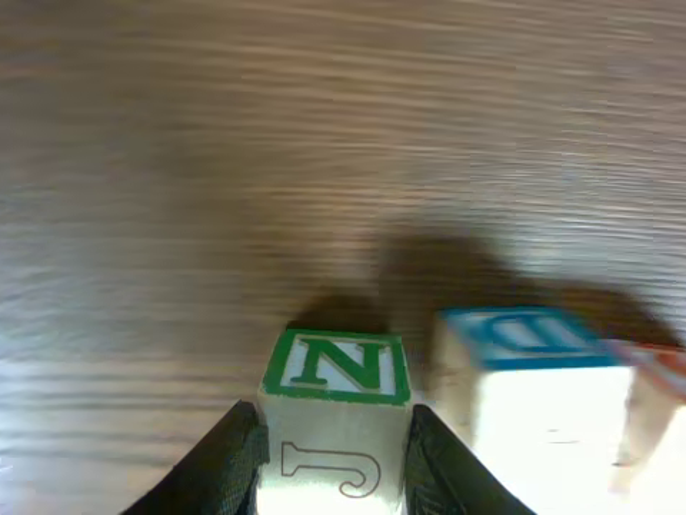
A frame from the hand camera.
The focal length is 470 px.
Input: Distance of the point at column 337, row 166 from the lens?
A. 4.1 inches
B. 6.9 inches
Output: A
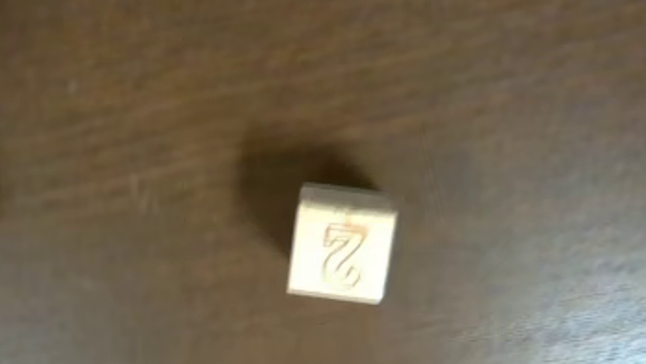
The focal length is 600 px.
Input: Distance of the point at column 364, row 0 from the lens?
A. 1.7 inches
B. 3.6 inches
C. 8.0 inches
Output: C
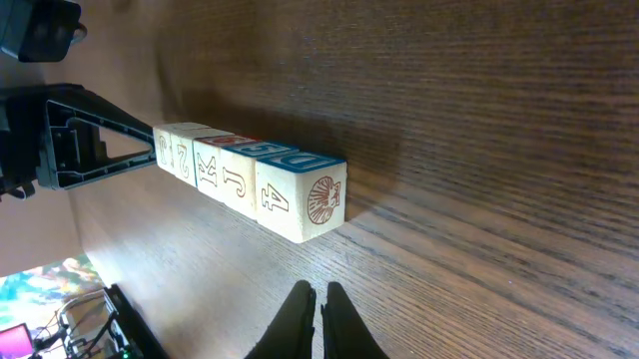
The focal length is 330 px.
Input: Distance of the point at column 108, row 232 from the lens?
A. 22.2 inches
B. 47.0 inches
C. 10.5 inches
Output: A
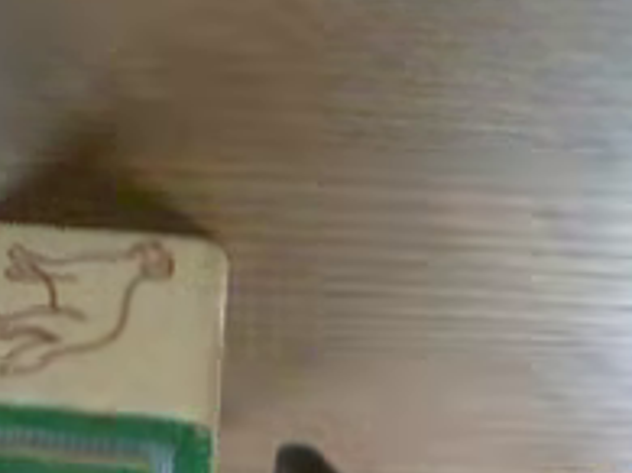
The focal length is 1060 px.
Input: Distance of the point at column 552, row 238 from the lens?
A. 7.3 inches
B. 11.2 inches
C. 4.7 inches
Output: C
